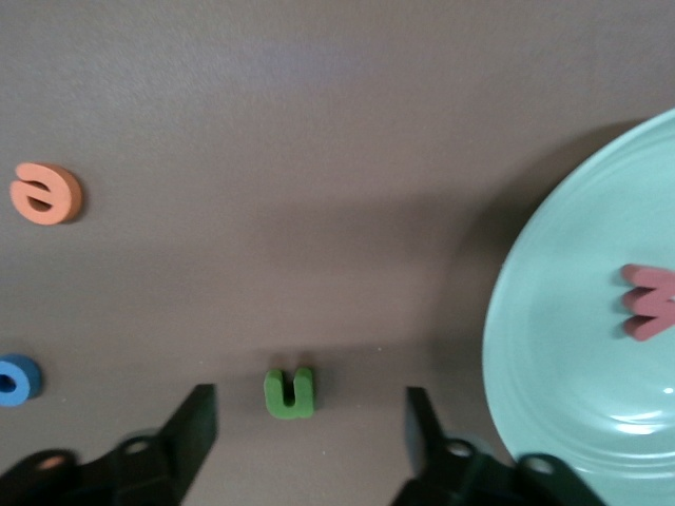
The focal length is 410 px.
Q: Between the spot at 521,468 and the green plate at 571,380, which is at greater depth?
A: green plate at 571,380
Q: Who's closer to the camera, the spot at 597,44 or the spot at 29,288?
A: spot at 597,44
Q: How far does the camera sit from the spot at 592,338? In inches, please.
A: 7.6
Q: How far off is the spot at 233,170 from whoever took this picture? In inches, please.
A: 7.0
